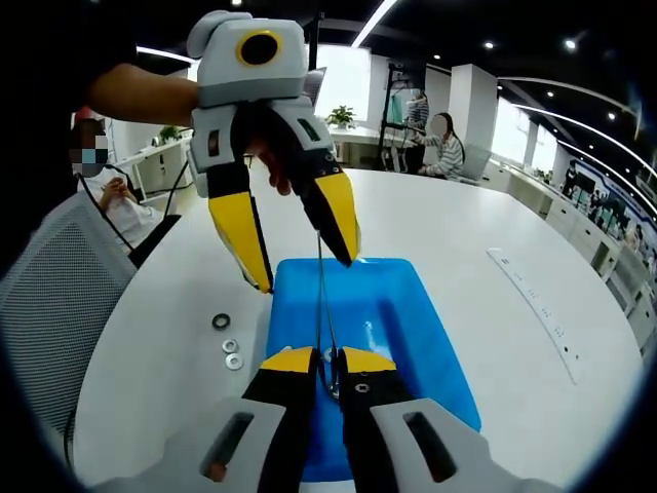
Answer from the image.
### Is the gap between the camera and the tweezers located at (320, 298) smaller than 10 cm? Answer yes or no.
No.

### Is the gap between the camera and the spot at pixel (368, 340) smaller than 30 cm? Answer yes or no.
Yes.

### Is the gap between the camera and the spot at pixel (491, 283) smaller than 50 cm? Answer yes or no.
Yes.

